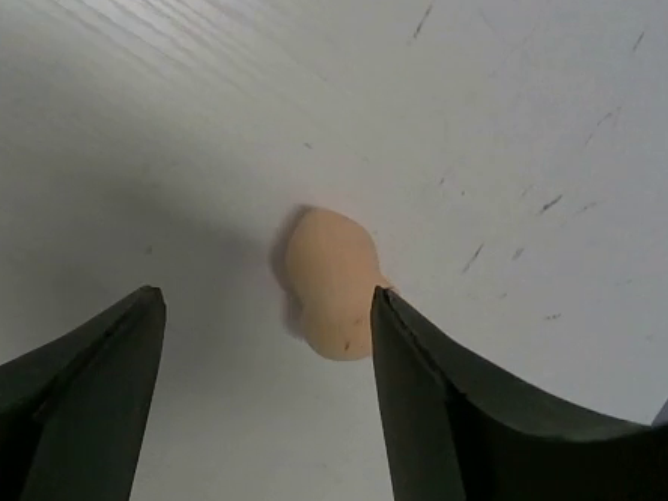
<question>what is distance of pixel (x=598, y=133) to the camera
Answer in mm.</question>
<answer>approx. 273 mm</answer>
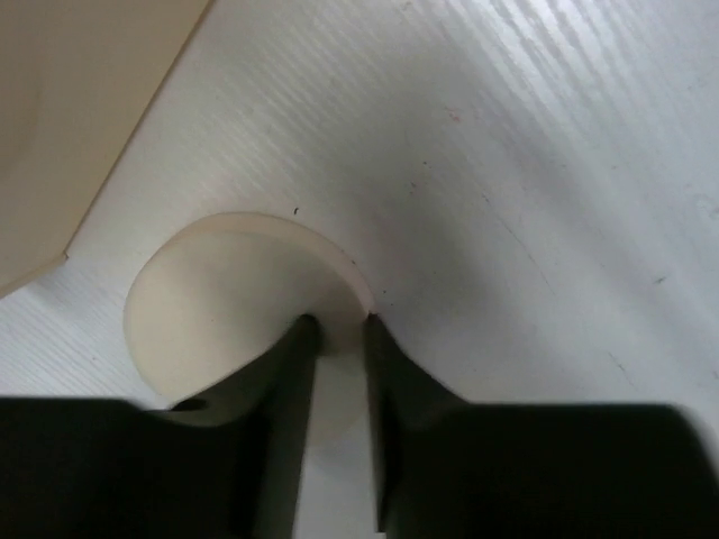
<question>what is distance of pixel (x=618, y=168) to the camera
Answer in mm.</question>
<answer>approx. 116 mm</answer>
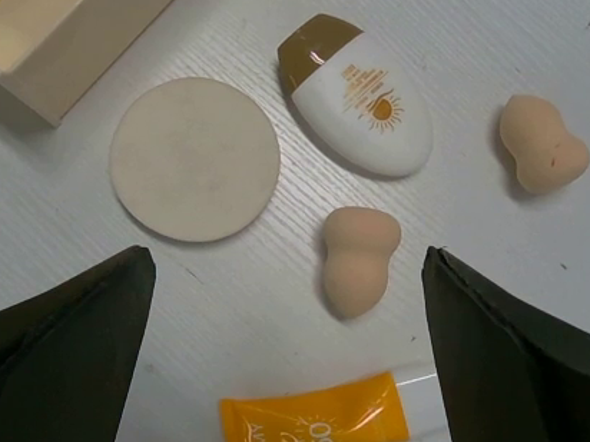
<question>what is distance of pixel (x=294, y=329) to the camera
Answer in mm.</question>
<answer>approx. 299 mm</answer>
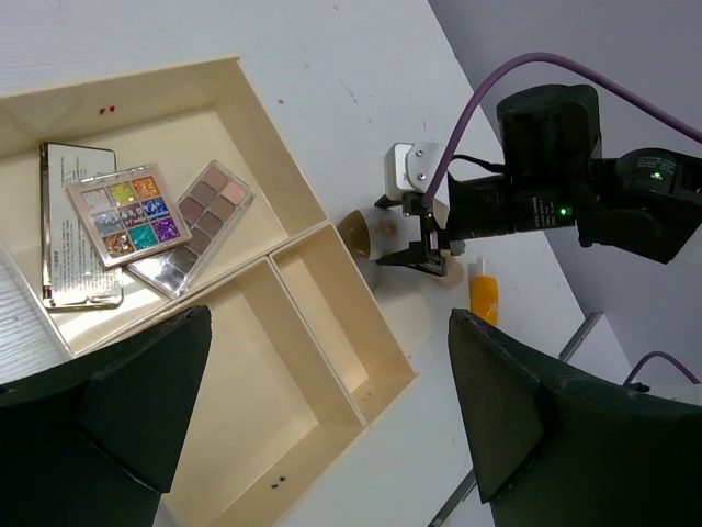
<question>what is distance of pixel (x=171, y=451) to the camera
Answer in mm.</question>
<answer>approx. 117 mm</answer>
